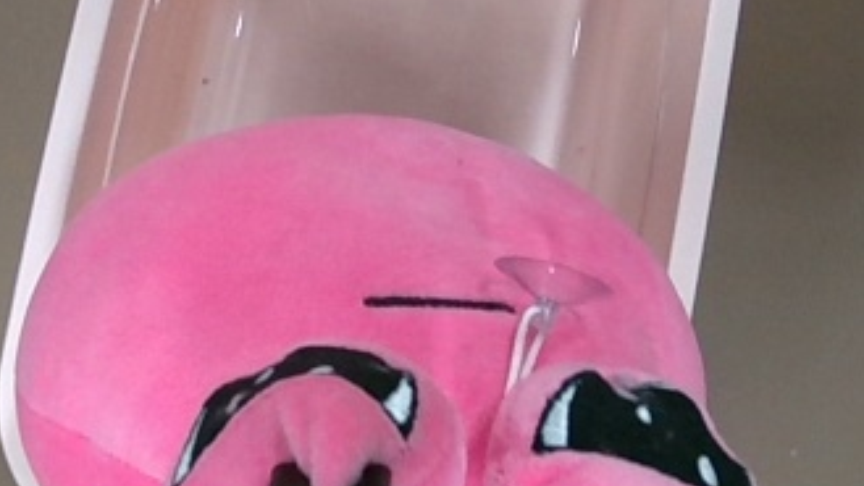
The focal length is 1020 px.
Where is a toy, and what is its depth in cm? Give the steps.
Location: (324, 292)
Edges: (23, 335), (703, 405)
Span in pixels = √((703 − 23)² + (405 − 335)²) = 684 px
Physical span ≈ 14.6 cm
Depth = focal length × physical span / span in pixels = 1020 × 14.6 / 684 = 21.8 cm
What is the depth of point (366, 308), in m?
0.20
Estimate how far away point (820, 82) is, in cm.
52.3
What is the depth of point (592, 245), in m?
0.21
